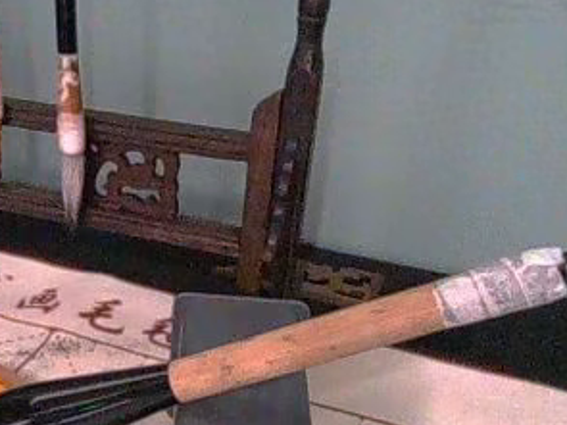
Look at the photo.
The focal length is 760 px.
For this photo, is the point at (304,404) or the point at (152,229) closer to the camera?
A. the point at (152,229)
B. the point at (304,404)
B.
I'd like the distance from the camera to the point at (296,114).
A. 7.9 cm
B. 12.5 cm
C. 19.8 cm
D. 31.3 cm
D.
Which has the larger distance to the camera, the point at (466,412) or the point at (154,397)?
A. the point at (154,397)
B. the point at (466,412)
B.
